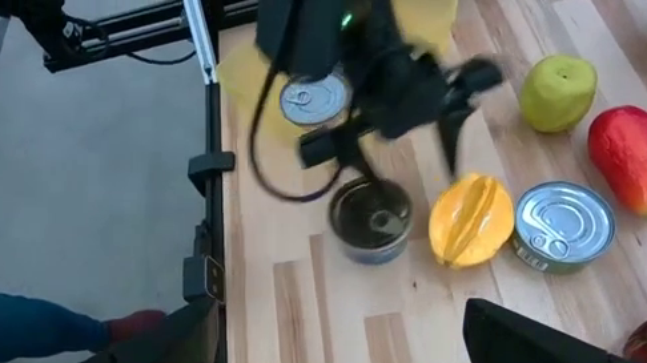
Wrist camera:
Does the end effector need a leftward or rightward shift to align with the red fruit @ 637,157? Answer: For the red fruit @ 637,157, it's right.
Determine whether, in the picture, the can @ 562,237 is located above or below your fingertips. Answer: In the picture, the can @ 562,237 is above the fingertips.
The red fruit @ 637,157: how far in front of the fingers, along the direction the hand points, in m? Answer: Looks like 0.303 m.
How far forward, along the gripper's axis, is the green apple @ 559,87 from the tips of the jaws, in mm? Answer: 359 mm.
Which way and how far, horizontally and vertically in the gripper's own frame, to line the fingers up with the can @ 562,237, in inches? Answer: The sideways and vertical offset from the gripper's axis to the can @ 562,237 is 9.0 in to the right and 3.1 in down.
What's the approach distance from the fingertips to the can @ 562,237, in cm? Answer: The can @ 562,237: 27.5 cm.
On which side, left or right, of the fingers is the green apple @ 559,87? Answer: Right.
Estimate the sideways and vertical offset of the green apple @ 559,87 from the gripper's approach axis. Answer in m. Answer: It's 0.248 m to the right and 0.050 m up.
